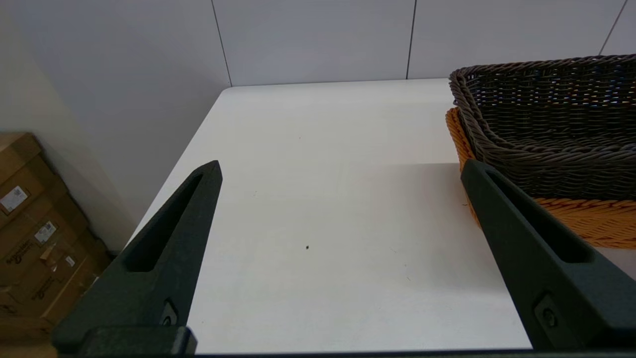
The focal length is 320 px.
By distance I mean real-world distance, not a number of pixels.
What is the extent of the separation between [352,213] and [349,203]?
0.058ft

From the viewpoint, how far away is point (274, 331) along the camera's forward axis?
29.3 cm

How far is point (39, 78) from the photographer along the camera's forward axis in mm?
741

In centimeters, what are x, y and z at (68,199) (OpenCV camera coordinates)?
(-78.3, 4.9, 97.7)

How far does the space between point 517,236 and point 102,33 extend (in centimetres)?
85.0

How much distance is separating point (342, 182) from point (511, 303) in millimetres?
245

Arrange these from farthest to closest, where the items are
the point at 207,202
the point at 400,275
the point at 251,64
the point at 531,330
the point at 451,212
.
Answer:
the point at 251,64 → the point at 451,212 → the point at 400,275 → the point at 207,202 → the point at 531,330

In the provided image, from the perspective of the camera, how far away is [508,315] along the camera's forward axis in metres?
0.298

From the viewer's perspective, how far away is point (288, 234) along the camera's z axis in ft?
1.261

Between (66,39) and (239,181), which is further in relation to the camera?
(66,39)

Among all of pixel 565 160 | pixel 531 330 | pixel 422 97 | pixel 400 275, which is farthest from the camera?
pixel 422 97

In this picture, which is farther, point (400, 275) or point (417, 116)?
point (417, 116)

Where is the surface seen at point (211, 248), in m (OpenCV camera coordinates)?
(-0.129, 0.076, 0.371)

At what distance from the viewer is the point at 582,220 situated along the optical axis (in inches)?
11.01

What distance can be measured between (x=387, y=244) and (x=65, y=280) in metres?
1.076

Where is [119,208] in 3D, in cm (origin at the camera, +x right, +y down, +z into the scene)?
(-64.4, 7.9, 100.8)

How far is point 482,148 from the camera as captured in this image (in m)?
0.283

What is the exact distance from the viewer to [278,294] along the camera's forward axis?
0.322 m

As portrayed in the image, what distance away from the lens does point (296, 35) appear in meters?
0.680

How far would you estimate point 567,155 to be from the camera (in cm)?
26.1

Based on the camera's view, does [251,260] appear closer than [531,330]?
No

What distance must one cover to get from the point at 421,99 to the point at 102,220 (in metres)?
1.047

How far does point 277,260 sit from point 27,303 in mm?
925
